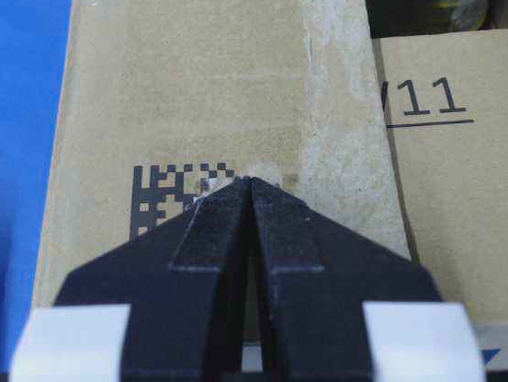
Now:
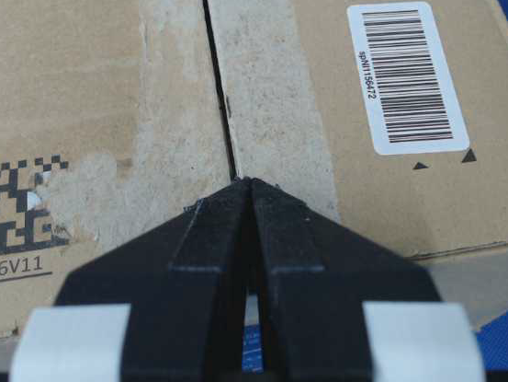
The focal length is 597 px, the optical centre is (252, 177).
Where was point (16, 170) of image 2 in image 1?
[182, 174]
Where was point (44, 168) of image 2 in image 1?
[210, 175]
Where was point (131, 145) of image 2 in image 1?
[297, 160]
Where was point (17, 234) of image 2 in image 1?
hidden
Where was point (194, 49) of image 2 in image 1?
[360, 66]
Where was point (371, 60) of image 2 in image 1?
moved
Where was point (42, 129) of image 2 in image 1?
[208, 134]
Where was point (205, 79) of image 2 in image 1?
[371, 99]
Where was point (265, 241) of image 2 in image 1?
on the gripper
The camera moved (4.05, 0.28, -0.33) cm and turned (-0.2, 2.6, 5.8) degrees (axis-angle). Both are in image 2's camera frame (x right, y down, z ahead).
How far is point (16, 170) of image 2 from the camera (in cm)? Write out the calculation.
Match in image 1: (182, 174)
Lens distortion: small
Without the rotation = (182, 174) rotated by (0.2, -2.6, -5.8) degrees = (154, 180)
Disparity in x = 154 - 16 = 138 px
Pixels from centre = 154 - 252 = -98 px
Depth = (focal length * move right - pixels from centre * move ahead) / disparity = (597 * 4.05 - (-98) * (-0.33)) / 138 = (2417.85 - 32.34) / 138 = 2385.51 / 138 = 17.3 cm
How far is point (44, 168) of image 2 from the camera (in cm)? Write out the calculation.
Match in image 1: (210, 175)
Lens distortion: small
Without the rotation = (210, 175) rotated by (0.2, -2.6, -5.8) degrees = (183, 179)
Disparity in x = 183 - 44 = 139 px
Pixels from centre = 183 - 252 = -69 px
Depth = (focal length * move right - pixels from centre * move ahead) / disparity = (597 * 4.05 - (-69) * (-0.33)) / 139 = (2417.85 - 22.77) / 139 = 2395.08 / 139 = 17.2 cm
